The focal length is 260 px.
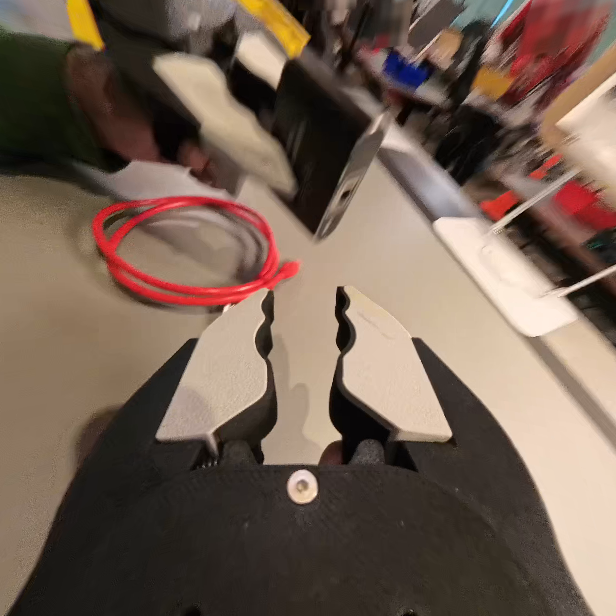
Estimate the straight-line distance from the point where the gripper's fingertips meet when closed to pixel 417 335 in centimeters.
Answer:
18.2

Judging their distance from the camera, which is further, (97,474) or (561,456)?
(561,456)

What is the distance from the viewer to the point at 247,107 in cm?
16.7

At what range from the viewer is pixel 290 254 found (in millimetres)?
280

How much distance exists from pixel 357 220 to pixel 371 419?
33.4 centimetres

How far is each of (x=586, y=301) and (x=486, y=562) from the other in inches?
69.06

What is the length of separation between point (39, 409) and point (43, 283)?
89 millimetres

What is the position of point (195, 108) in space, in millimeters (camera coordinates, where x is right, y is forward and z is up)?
(-56, 129, 100)

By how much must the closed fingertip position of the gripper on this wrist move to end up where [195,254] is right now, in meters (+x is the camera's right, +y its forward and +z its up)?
(-0.102, 0.094, 0.041)

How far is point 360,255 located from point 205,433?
0.287 meters

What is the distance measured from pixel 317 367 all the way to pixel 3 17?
0.593 m

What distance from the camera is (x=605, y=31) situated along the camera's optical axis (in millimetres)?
3857

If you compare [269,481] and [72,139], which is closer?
[269,481]

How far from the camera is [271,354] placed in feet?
0.689

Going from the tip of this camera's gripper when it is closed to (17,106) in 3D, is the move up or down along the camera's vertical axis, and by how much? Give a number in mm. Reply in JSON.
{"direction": "up", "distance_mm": 131}

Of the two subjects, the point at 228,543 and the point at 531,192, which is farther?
the point at 531,192

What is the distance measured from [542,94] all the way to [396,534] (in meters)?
4.368

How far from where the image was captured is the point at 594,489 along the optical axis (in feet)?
0.799

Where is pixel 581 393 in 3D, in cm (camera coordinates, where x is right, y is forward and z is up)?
(33.4, 31.5, -10.5)

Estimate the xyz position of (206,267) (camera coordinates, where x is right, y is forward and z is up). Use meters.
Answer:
(-0.092, 0.234, 0.037)

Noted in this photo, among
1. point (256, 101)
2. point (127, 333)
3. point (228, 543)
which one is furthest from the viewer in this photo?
point (127, 333)

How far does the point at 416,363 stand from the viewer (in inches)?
3.25

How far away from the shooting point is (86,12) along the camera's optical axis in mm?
297

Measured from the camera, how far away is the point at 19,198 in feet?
0.684

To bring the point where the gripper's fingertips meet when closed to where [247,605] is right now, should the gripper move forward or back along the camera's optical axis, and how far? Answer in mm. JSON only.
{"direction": "back", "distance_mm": 107}

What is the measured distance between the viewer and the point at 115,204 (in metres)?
0.217

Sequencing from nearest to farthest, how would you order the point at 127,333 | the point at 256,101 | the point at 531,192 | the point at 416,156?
1. the point at 256,101
2. the point at 127,333
3. the point at 416,156
4. the point at 531,192
